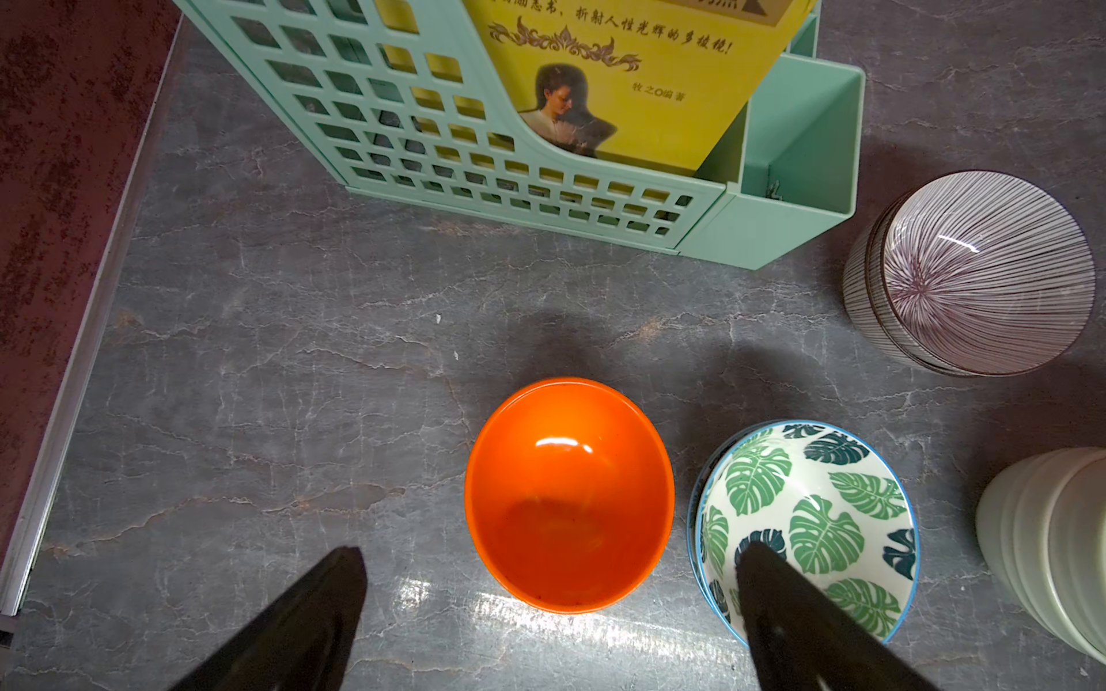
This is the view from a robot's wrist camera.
- What's the minimum gripper opening that fits around the orange bowl? (in inches) A rough figure will do.
- I'd put it at 4 inches.
- Of the yellow book and the orange bowl, which has the smaller depth?
- The yellow book.
- How much is the distance from the green rack at x=439, y=145 to the yellow book at x=631, y=80? (in inches) A rough figure will do.
- Straight line: 4 inches.
